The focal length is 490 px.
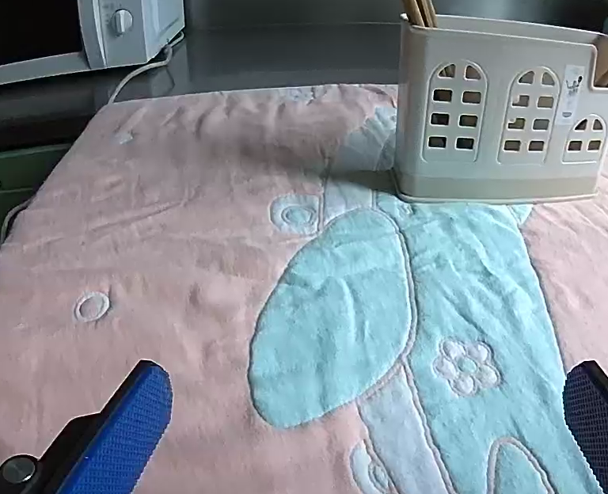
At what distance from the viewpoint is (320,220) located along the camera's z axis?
0.375 metres

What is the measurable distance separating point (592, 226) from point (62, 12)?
32.92 inches

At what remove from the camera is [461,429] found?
0.226m

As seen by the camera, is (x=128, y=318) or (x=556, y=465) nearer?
(x=556, y=465)

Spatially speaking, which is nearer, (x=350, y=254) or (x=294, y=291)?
(x=294, y=291)

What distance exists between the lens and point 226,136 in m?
0.501

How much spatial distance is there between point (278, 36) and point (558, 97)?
2.393 ft

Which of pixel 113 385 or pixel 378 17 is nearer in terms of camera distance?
pixel 113 385

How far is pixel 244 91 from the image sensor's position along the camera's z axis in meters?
0.616

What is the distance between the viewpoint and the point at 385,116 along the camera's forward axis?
0.541 m

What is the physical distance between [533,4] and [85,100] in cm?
105.5

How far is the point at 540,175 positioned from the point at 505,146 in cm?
4.6

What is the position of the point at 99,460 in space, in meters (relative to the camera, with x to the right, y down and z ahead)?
(-0.040, 0.040, 0.081)

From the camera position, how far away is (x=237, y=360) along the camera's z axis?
267 mm

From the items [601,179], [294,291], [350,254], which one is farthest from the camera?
[601,179]

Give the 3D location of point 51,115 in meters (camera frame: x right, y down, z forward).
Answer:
(-0.395, -0.195, 0.662)

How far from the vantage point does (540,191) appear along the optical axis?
382 millimetres

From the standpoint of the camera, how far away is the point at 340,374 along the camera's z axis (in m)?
0.259

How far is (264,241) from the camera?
35.4 cm

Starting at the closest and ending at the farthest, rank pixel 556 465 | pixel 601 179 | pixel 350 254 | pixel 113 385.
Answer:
pixel 556 465 → pixel 113 385 → pixel 350 254 → pixel 601 179

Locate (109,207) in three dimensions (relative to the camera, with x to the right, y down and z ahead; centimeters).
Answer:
(-16.8, -3.3, 39.7)

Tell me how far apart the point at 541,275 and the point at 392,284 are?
0.354 feet

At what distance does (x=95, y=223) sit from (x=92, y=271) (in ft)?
0.209
